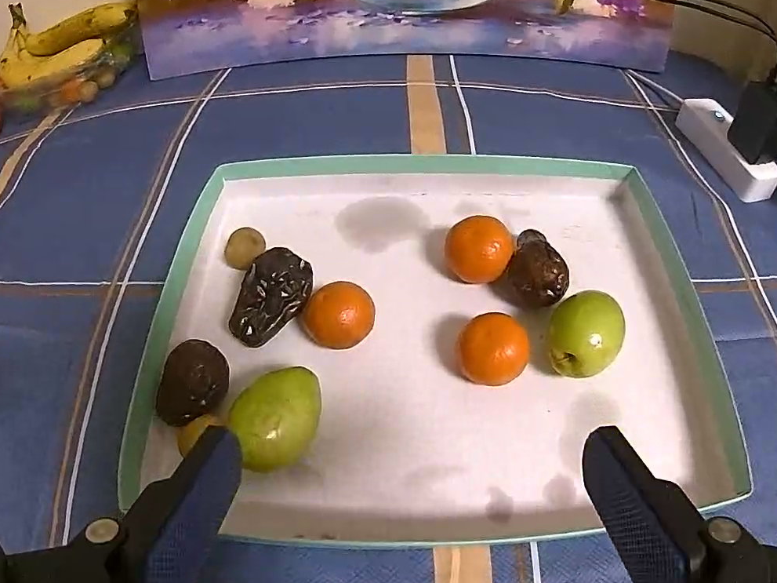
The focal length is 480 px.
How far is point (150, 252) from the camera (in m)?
0.296
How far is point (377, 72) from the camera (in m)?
0.427
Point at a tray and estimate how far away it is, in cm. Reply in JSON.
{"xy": [417, 454], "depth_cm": 21.8}
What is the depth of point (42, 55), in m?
0.412
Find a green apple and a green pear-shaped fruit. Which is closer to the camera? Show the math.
Green apple: at (587, 326), depth ~ 21.7 cm
Green pear-shaped fruit: at (274, 419), depth ~ 19.3 cm
Compare the depths: 19.3 < 21.7
Closer to the camera: green pear-shaped fruit
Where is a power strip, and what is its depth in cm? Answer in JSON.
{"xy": [705, 122], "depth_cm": 35.7}
